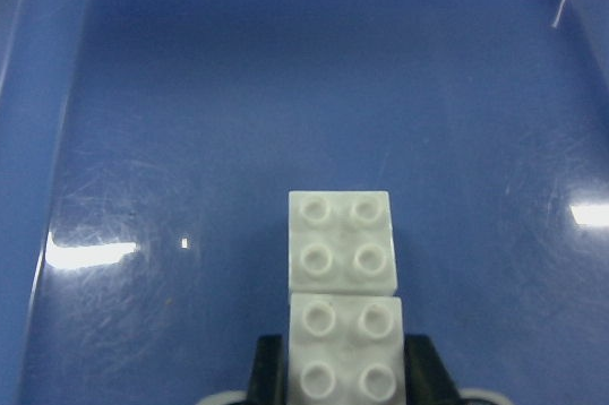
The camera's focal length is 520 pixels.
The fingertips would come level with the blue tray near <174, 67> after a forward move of 2.5 inches.
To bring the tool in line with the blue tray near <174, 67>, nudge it left.
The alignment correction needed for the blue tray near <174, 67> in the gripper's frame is 2.6 inches to the left and 3.9 inches up.
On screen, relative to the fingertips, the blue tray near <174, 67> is higher.
